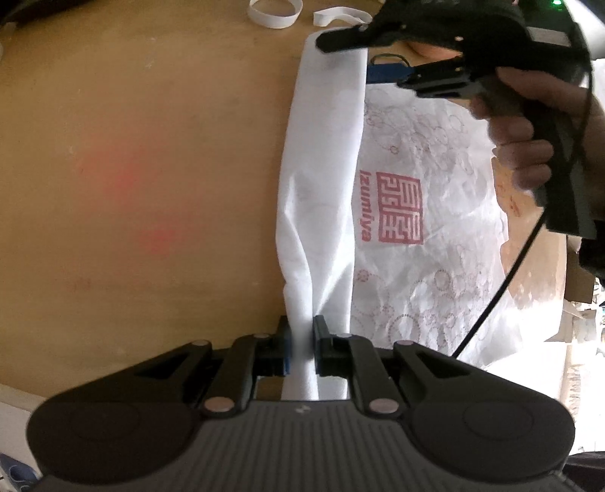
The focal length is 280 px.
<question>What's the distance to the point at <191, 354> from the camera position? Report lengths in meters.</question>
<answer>0.09 m</answer>
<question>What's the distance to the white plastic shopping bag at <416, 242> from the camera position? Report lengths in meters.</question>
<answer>0.21 m</answer>
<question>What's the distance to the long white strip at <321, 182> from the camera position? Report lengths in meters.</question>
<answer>0.17 m</answer>
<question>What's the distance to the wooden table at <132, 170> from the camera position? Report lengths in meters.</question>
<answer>0.16 m</answer>
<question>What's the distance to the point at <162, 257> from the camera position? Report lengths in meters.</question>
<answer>0.16 m</answer>
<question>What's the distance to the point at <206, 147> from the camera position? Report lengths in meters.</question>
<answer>0.18 m</answer>
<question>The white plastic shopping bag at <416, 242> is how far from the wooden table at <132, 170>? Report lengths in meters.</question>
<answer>0.22 m</answer>
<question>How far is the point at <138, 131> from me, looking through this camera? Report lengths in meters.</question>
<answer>0.16 m</answer>
